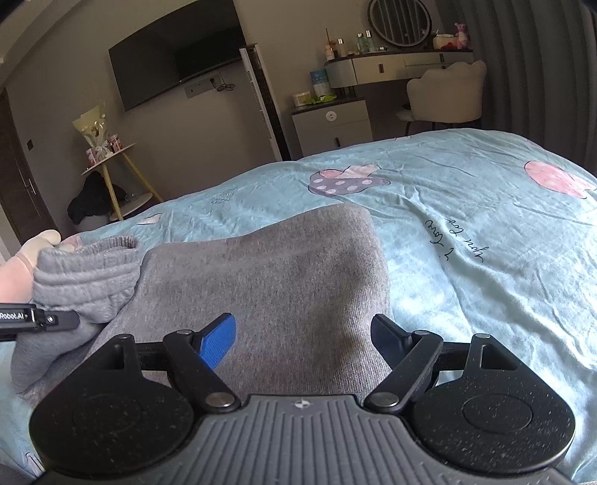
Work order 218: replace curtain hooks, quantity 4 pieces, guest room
Give me the depth of point (121, 90). A rough figure will do. Answer: 1.38 m
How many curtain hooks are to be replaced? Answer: The work order calls for 4 pieces.
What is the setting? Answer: It is a bedroom, seen from over a bed.
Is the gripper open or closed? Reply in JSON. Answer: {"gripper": "open"}
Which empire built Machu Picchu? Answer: The Inca Empire
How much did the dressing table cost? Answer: Can't tell from the photo.
What is the distance between the camera and the wall television near (175, 56)? A rough figure will do. Answer: 1.33 m
Give me the depth of the chair near (444, 97). A rough figure will do. Answer: 1.04 m
